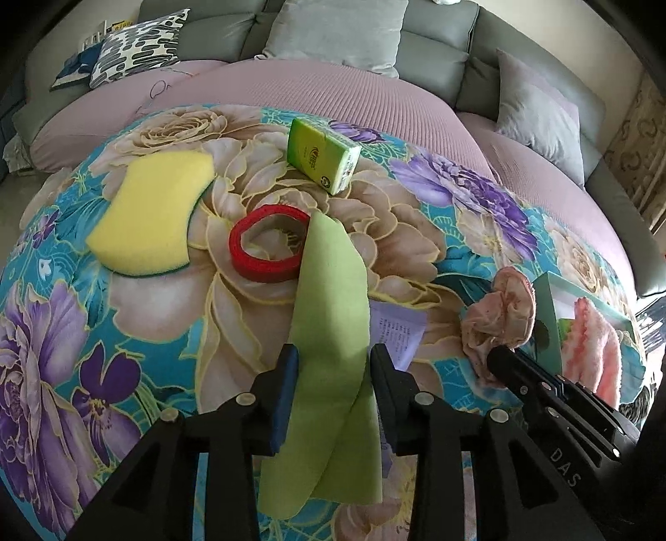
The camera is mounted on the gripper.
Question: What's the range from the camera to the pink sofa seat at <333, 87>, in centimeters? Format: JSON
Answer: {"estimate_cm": 37.2}

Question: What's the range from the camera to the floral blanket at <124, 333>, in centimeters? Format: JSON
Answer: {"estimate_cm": 11.6}

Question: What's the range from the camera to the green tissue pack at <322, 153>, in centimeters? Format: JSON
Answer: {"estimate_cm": 18.3}

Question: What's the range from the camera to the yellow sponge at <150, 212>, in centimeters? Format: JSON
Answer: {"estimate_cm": 12.6}

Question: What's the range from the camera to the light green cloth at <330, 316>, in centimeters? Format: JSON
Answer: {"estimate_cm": 12.0}

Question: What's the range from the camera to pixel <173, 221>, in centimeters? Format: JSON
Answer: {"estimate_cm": 13.3}

